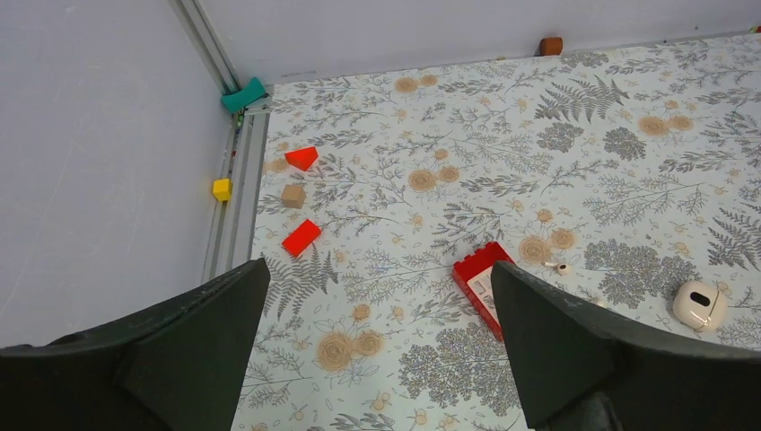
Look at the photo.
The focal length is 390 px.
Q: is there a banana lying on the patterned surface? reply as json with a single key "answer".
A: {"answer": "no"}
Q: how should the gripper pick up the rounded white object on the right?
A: grip it gently around its sides so the smooth rounded shell doesn't slip out.
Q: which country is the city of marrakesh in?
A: marrakesh is in morocco.
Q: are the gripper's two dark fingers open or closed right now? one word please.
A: open
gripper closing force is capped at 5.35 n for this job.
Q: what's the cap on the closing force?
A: 5.35 n
Q: What's the approach distance from the fingertips to the wooden cube at (x=293, y=195)?
A: around 30.9 centimetres
